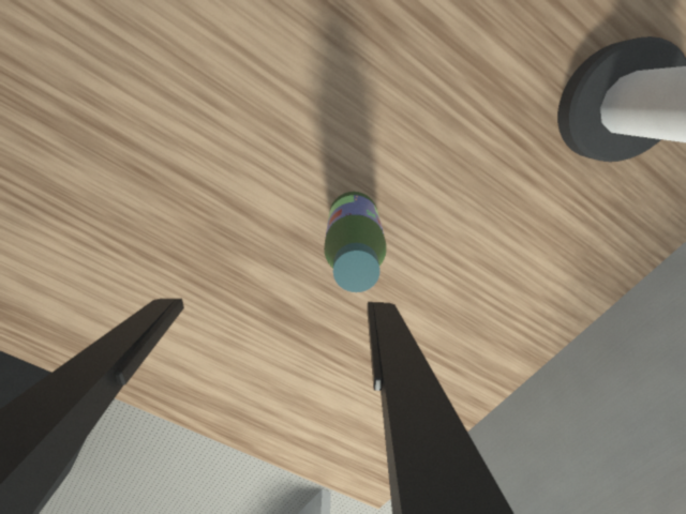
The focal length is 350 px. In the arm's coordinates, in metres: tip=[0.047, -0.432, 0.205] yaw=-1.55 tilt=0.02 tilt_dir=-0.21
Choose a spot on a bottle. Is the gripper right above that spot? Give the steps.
Bottle: pixel (355, 242)
Where the gripper would land: (321, 174)
Offset right in the picture ≈ 0.029 m
Offset up in the picture ≈ -0.025 m
Picture right, in the arm's axes = (cos(yaw), sin(yaw)) = (cos(-1.55), sin(-1.55)) = (0.021, -1.000)
Picture up, in the arm's axes = (-sin(yaw), cos(yaw)) = (1.000, 0.021)
Move = offset right · picture right + offset up · picture up = 0.029 · (0.021, -1.000) + (-0.025) · (1.000, 0.021) = (-0.024, -0.030) m
Target = tip + move = (0.047, -0.432) + (-0.024, -0.030) = (0.023, -0.462) m
Distance to move = √((-0.024)² + (-0.030)²) = 0.038 m
Lined up (within 0.02 m)? 0.038 ≥ 0.02, so no
